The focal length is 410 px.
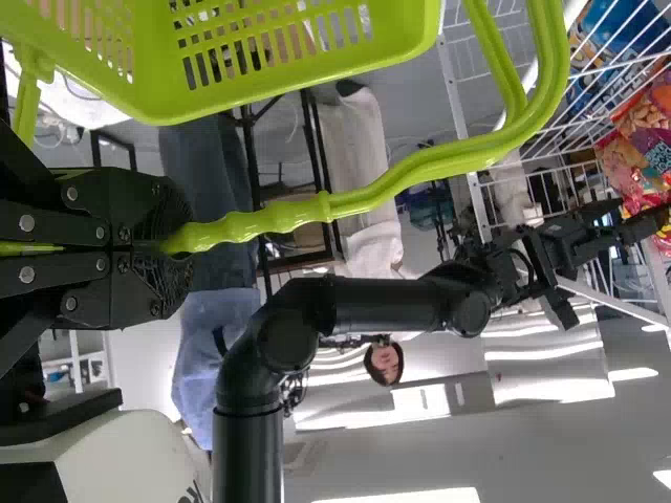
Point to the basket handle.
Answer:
(398, 178)

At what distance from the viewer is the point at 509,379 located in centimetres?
372.6

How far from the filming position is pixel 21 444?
25.5cm

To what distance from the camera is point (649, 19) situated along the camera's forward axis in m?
0.463

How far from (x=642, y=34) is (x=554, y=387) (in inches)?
150.97

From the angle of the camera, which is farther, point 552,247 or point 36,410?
point 552,247

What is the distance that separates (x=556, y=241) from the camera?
0.597m

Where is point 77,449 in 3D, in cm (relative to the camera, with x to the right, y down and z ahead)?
(-16.0, 12.6, 25.4)

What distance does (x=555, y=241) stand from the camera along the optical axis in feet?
1.963

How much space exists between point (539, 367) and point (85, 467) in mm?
4043

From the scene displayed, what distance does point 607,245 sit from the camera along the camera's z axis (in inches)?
22.55

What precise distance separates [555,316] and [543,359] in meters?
3.490

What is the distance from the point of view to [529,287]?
62.9 cm

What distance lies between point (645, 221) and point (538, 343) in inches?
138.70

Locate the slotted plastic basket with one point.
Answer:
(282, 62)

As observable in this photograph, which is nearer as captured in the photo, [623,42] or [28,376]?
[28,376]

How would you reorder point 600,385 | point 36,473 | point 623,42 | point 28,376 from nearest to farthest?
1. point 36,473
2. point 28,376
3. point 623,42
4. point 600,385

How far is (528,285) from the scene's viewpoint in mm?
630

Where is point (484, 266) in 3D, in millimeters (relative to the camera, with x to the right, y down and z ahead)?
(222, 29, 610)
